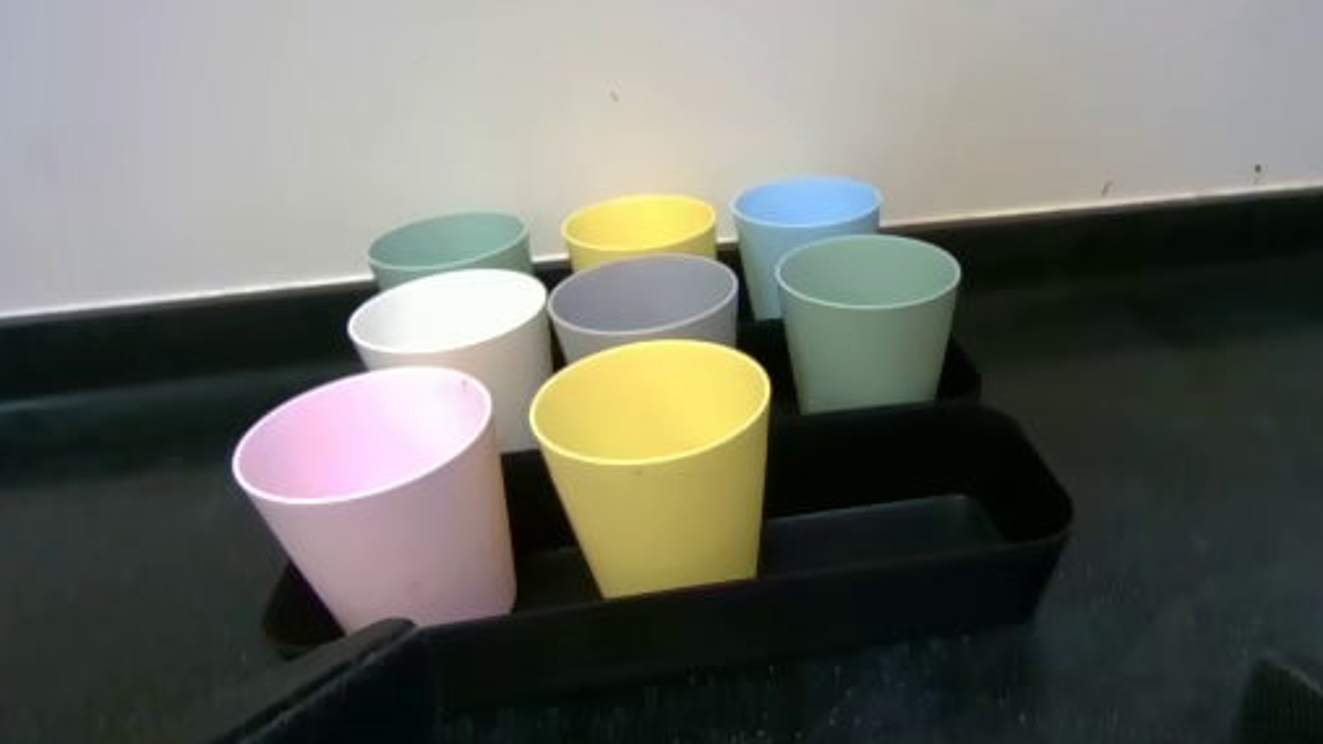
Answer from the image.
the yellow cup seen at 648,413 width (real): 0.062 metres
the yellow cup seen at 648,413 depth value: 0.289 metres
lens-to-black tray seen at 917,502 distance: 0.347 metres
